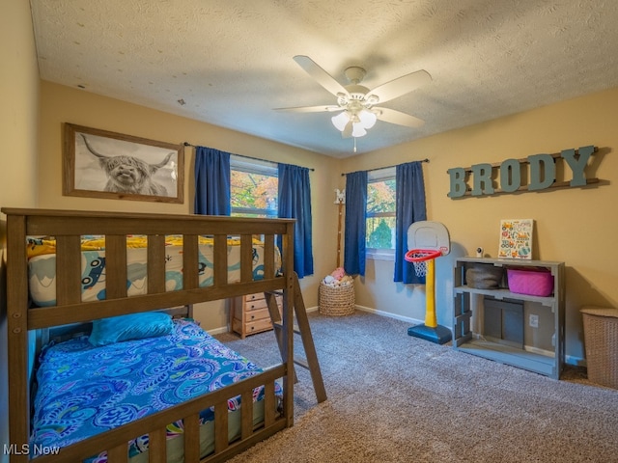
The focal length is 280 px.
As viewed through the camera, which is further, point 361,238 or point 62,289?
point 361,238

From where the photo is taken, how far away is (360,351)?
2.86 meters

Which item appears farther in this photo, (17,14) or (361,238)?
(361,238)

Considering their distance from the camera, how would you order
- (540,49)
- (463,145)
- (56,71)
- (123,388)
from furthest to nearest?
(463,145)
(56,71)
(540,49)
(123,388)

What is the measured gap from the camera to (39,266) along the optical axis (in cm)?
102

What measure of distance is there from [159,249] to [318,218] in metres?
3.28

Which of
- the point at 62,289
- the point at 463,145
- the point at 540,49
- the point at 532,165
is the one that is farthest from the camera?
the point at 463,145

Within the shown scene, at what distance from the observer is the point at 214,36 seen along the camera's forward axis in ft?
5.80

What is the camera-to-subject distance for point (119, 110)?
8.80 feet

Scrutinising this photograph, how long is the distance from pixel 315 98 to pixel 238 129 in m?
1.26

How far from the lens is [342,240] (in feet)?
15.2

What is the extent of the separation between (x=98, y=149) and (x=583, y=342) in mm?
4634

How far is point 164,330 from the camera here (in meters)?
2.38

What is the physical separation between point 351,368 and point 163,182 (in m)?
2.58

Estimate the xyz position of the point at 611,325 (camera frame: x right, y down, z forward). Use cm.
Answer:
(231, 72, 217)

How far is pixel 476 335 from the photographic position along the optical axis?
10.3 ft

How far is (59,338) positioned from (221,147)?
2.37 metres

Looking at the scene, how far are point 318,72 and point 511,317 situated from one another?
9.86 feet

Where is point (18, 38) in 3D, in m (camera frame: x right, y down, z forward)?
(-1.31, -0.87, 1.28)

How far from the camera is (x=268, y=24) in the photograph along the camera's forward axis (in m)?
1.66

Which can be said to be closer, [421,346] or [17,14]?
[17,14]

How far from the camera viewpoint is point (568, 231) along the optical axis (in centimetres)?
259

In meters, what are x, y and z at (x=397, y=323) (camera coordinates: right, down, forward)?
(1.16, 1.21, 3.73)
